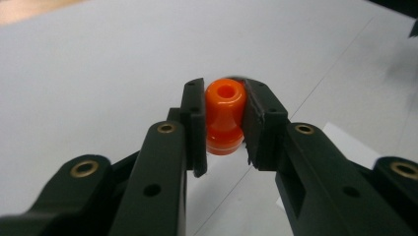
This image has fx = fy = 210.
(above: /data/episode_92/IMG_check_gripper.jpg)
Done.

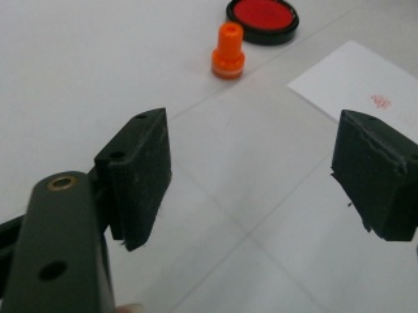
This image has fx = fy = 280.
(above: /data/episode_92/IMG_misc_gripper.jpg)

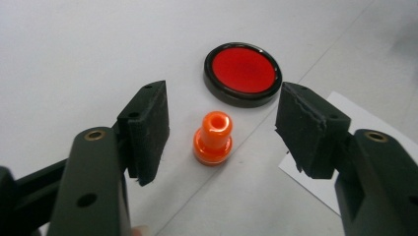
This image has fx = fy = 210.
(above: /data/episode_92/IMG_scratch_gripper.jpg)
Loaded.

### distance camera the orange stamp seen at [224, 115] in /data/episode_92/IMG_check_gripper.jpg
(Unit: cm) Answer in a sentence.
The camera is 10.4 centimeters from the orange stamp seen at [224, 115] in /data/episode_92/IMG_check_gripper.jpg.

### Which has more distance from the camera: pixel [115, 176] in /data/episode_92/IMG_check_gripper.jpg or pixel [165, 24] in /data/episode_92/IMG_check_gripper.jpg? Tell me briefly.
pixel [165, 24] in /data/episode_92/IMG_check_gripper.jpg

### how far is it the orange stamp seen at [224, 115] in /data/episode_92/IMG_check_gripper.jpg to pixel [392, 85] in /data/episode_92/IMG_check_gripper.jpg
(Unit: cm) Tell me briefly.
About 26.3 centimeters apart.

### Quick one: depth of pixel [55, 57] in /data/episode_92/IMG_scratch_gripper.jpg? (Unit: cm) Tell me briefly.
18.0 centimeters.

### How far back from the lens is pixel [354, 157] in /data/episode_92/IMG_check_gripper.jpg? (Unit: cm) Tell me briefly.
18.7 centimeters or so.

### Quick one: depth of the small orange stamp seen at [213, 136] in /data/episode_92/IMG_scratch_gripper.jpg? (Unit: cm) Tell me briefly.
Looks like 12.2 centimeters.

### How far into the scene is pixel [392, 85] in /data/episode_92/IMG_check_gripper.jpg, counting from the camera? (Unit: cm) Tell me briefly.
About 25.5 centimeters from the camera.

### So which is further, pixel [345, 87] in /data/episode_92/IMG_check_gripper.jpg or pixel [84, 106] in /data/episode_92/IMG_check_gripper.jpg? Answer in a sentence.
Pixel [345, 87] in /data/episode_92/IMG_check_gripper.jpg is farther.

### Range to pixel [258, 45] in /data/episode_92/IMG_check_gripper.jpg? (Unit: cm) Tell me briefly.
Depth: 26.9 centimeters.

